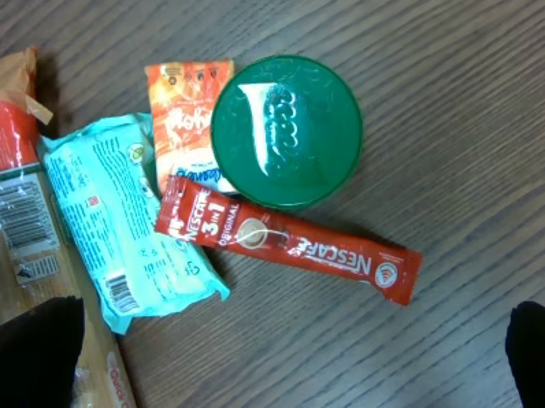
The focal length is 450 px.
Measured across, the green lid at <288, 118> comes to 6.4 centimeters.
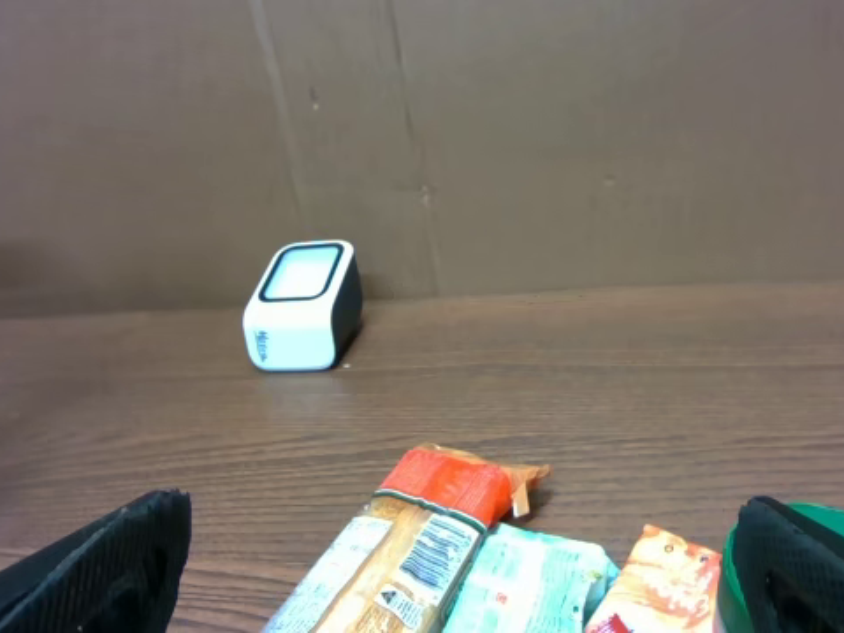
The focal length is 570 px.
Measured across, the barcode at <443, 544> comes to 2.4 centimeters.
